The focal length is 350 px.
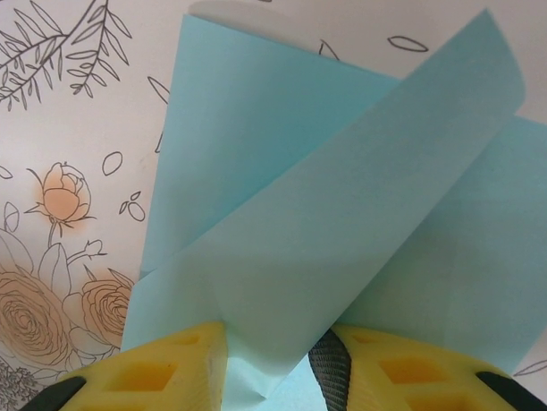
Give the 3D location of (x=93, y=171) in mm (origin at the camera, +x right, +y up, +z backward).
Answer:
(-48, 9, -93)

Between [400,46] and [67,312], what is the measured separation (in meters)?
0.124

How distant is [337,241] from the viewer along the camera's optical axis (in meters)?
0.074

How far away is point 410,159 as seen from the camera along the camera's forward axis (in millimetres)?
66

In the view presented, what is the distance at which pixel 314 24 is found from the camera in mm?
67

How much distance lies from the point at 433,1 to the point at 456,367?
6.6 cm

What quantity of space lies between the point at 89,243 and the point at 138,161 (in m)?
0.033

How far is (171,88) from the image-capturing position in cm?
8.0

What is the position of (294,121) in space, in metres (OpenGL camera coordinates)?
(0.004, 0.018, -0.074)

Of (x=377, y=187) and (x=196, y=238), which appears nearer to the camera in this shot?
(x=377, y=187)

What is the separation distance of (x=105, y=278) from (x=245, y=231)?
0.053 m

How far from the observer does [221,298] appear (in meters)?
0.088

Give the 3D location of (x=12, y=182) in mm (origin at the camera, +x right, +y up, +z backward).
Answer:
(-78, 7, -103)

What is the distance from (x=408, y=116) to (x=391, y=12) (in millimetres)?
19

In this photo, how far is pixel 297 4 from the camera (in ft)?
0.219

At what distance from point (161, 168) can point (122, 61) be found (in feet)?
0.086

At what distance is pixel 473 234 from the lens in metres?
0.072

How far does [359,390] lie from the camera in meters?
0.066

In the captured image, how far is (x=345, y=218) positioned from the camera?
7.2 centimetres

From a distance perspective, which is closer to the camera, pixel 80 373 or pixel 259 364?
pixel 80 373

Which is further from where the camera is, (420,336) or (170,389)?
(420,336)
